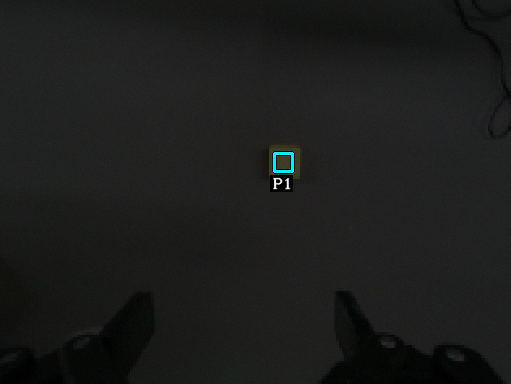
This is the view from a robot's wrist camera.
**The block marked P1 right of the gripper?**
Yep.

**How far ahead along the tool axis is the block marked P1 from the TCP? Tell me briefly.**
Still 33.9 centimeters.

